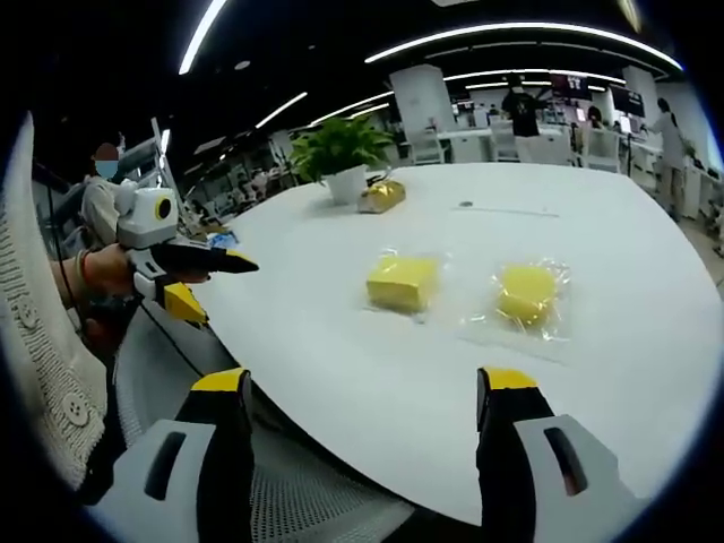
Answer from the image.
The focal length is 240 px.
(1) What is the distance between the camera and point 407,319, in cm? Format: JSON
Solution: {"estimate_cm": 30.8}
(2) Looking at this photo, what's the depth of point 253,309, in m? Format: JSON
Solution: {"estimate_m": 0.440}
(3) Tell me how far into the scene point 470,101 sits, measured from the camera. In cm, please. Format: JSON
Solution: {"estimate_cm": 413.1}
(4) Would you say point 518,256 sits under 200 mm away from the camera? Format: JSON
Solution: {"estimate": false}
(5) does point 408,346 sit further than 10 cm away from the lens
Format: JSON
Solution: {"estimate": true}
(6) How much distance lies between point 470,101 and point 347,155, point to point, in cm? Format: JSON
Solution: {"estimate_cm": 545.8}
